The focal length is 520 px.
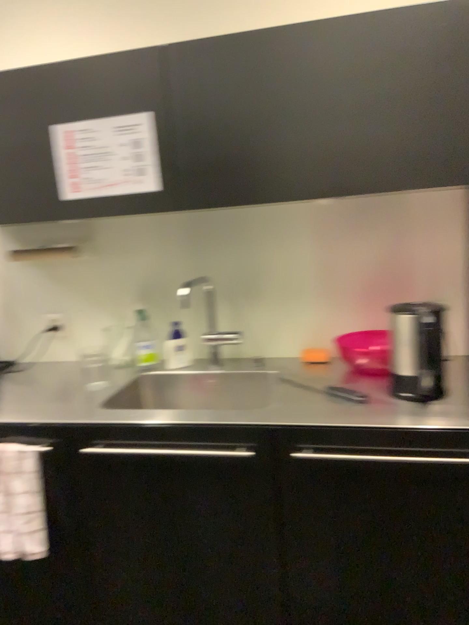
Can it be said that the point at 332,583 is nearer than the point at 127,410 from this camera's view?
Yes

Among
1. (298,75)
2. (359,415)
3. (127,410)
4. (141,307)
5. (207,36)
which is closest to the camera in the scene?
(359,415)

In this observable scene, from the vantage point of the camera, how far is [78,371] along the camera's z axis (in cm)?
209

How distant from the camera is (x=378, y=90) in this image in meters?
1.34

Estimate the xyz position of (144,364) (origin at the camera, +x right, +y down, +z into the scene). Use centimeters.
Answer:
(-33, 22, 196)

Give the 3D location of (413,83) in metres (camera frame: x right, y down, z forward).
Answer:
(0.45, -0.56, 1.31)

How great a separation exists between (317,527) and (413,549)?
230mm

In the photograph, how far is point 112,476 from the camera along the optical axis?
4.59 feet

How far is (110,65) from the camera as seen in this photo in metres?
1.46

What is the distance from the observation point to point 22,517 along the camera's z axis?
1.46 m

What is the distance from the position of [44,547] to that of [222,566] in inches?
20.0

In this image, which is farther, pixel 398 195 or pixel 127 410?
pixel 398 195

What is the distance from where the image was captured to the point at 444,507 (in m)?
1.22

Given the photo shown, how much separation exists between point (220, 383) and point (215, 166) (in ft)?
2.33

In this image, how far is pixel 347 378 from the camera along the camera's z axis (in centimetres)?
168

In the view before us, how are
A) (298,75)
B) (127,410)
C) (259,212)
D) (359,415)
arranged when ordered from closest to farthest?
(359,415) → (298,75) → (127,410) → (259,212)

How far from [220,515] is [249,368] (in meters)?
0.58

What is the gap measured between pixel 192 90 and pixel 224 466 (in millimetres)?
1011

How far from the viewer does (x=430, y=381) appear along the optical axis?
1.35 metres

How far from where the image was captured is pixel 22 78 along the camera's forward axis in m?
1.52

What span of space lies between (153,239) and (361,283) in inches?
29.8

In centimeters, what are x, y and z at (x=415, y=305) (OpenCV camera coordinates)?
(52, 0, 150)

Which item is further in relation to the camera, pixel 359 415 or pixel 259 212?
pixel 259 212
